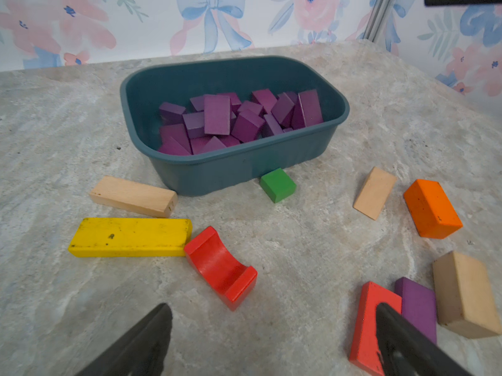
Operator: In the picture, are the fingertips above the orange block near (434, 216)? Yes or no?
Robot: no
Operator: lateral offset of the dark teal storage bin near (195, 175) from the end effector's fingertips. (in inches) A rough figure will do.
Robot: left by 3 in
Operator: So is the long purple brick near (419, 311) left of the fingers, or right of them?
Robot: right
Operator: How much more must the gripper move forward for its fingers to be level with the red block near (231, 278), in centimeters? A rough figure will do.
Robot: 6 cm
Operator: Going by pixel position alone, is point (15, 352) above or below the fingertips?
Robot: below
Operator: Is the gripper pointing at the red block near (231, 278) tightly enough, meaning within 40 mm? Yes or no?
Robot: no
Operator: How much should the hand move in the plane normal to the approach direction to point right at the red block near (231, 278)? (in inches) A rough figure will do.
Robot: left by 1 in, down by 2 in
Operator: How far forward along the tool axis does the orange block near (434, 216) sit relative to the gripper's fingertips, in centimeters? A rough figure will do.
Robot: 12 cm
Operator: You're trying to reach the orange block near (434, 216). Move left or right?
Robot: right
